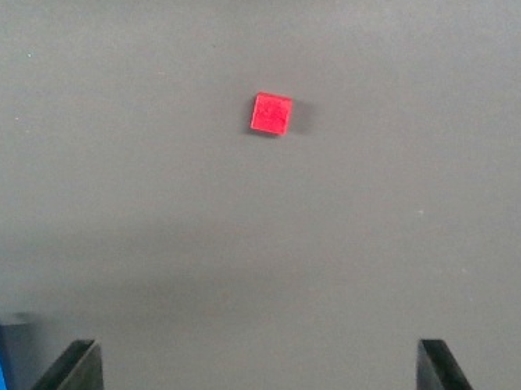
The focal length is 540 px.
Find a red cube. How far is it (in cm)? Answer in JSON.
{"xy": [273, 108], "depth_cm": 56.4}
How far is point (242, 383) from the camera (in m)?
0.636
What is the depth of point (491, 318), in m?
0.619
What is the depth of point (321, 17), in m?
0.558
